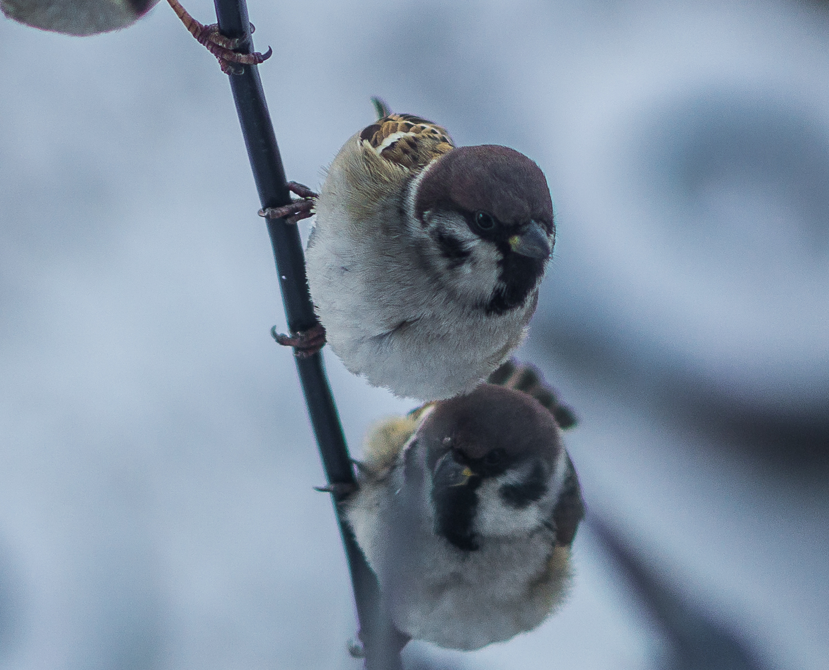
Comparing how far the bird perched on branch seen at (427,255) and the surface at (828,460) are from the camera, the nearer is the bird perched on branch seen at (427,255).
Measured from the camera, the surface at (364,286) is 0.252 metres away.
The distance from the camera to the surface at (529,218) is 0.227 metres.
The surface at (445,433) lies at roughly 0.256 metres from the camera.
